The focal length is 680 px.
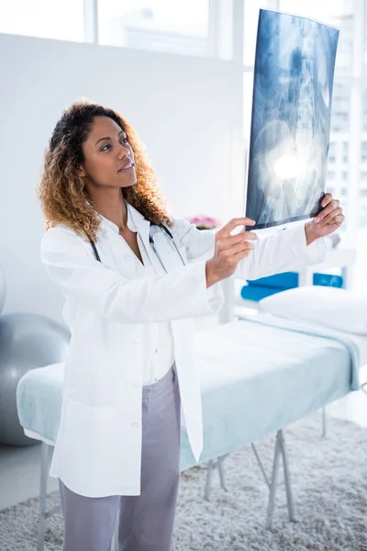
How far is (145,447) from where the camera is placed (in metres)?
1.55

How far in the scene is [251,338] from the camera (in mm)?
2393

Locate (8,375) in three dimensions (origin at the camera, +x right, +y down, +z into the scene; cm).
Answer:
(-73, 42, 286)

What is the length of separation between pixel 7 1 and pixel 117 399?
278 cm

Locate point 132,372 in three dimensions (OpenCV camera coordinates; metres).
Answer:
(-0.11, 0.20, 1.44)

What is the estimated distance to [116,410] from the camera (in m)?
1.44

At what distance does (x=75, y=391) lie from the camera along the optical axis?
57.7 inches

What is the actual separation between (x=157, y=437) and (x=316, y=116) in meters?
0.83

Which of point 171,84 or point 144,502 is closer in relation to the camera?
point 144,502

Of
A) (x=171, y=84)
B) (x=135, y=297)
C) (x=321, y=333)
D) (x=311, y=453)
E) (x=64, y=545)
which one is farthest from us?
(x=171, y=84)

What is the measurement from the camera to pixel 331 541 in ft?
7.32

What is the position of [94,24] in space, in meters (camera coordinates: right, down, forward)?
(-0.50, -1.39, 3.78)

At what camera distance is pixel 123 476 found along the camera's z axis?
1.47 m

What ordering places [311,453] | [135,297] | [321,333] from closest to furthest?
[135,297] < [321,333] < [311,453]

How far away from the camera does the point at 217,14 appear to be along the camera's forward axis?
443 cm

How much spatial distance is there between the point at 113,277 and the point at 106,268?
0.25 feet

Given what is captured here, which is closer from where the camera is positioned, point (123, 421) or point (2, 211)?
point (123, 421)

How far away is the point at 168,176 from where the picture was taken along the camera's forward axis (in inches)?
159

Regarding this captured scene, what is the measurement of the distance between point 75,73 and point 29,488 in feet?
6.71

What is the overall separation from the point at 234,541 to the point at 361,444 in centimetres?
97

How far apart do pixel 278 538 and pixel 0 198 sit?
200 centimetres

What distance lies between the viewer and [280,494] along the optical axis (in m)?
2.57

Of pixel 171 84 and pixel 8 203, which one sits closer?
pixel 8 203
